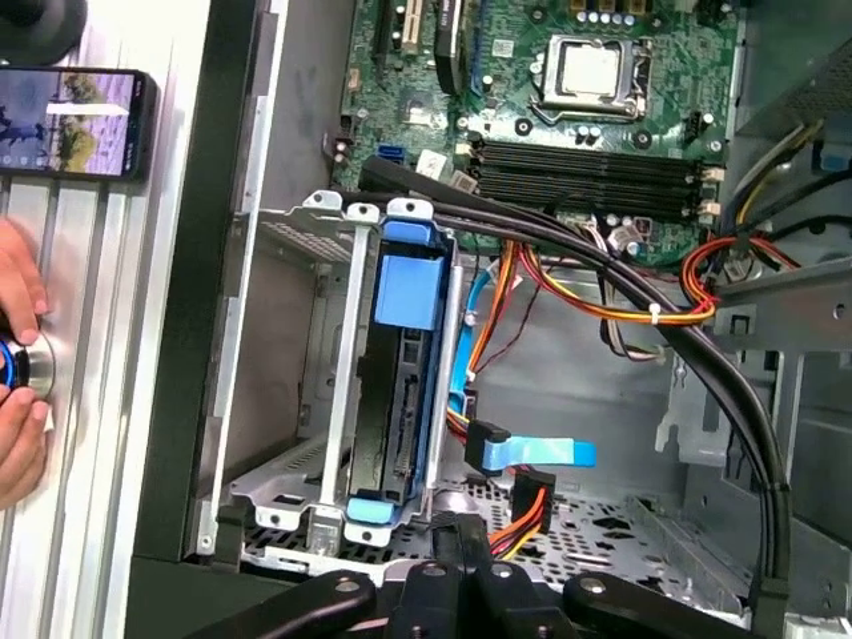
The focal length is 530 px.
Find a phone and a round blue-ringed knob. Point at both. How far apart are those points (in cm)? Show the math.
Phone: at (73, 123), depth ≈ 37.4 cm
Round blue-ringed knob: at (20, 366), depth ≈ 36.3 cm
Gap in the image plane ≈ 17.7 cm
Depth gap = 37.4 - 36.3 = 1.1 cm
Total distance = √(gap in the image plane² + depth gap²) = √(17.7² + 1.1²) = 17.7 cm
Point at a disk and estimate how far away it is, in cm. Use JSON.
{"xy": [401, 386], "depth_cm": 20.2}
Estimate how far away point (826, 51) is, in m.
0.247
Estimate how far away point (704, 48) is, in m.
0.330
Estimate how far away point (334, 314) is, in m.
0.358
